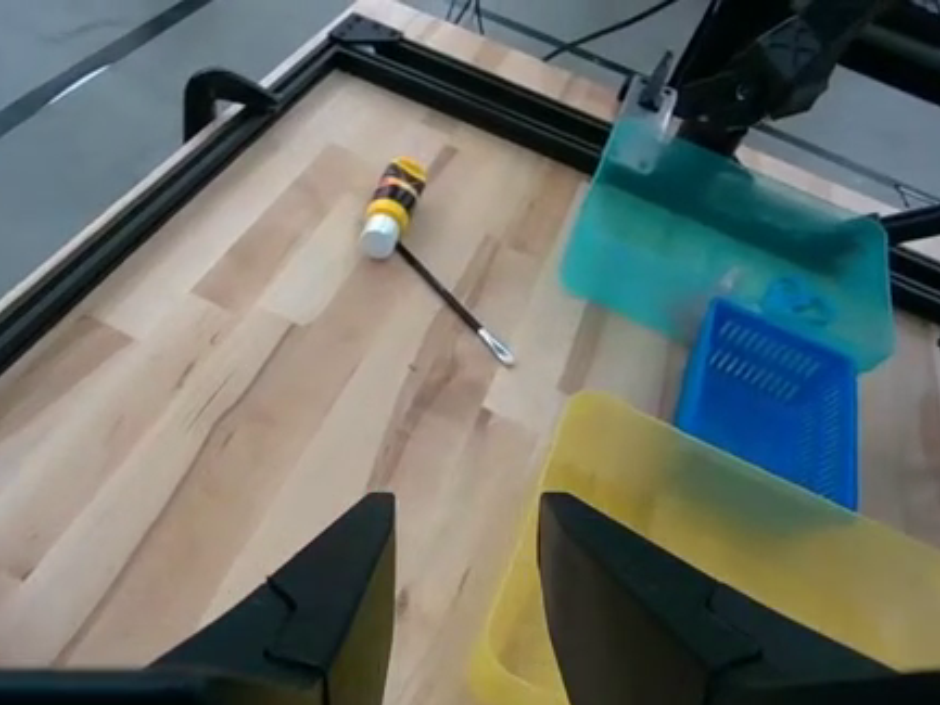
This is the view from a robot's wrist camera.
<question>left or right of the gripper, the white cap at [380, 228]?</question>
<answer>left</answer>
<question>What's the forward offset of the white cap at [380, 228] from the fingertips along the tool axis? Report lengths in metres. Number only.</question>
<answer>0.448</answer>
